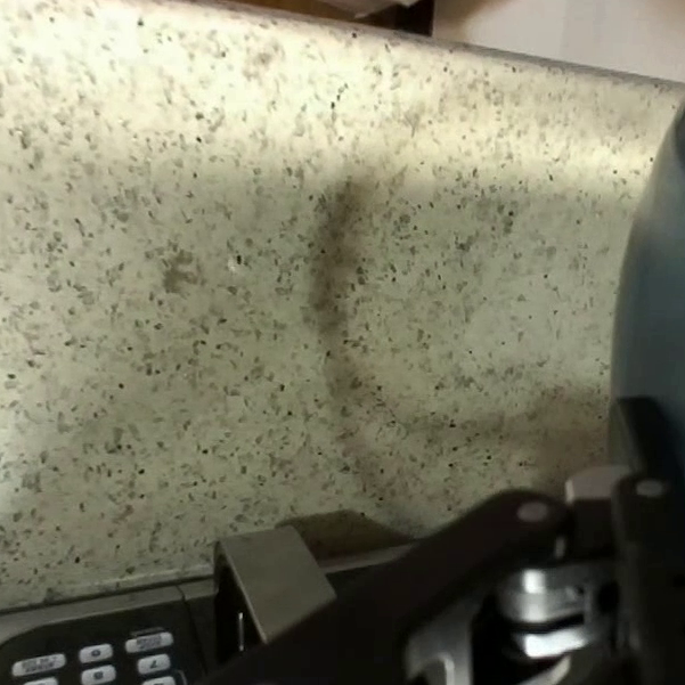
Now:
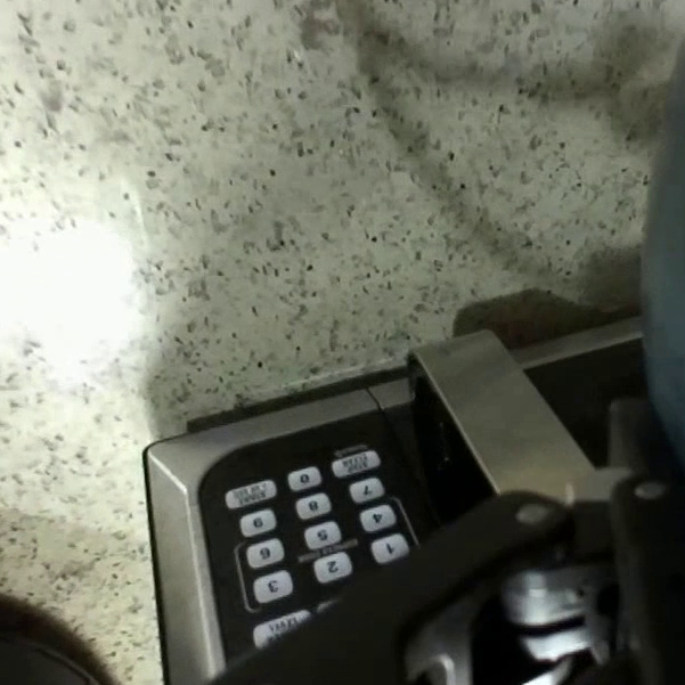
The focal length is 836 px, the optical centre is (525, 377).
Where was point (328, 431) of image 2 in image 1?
[130, 616]
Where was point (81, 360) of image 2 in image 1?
out of view
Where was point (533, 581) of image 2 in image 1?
moved
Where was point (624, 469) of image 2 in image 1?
on the gripper
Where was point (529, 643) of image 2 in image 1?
moved
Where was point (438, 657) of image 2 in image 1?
on the gripper
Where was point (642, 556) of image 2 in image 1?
on the gripper
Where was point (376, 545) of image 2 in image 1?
out of view
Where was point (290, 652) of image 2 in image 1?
on the gripper
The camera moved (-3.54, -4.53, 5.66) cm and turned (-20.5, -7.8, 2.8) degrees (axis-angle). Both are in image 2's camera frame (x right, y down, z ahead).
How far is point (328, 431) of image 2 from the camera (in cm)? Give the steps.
Match in image 1: (130, 616)
Lens distortion: small
Corrected for the turn = (130, 616) rotated by (20.5, 7.8, -2.8) degrees = (278, 321)
Disparity in y = 321 - 431 = -110 px
Pixels from centre = 321 - 377 = -56 px
Depth = (focal length * move down - pixels from centre * move ahead) / disparity = (836 * (-4.53) - (-56) * 5.66) / (-110) = (-3787.08 - (-316.96)) / (-110) = -3470.12 / (-110) = 31.5 cm
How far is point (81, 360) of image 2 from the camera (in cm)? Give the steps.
Match in image 1: out of view, so can't triangulate
Depth by eye ~ 31.4 cm
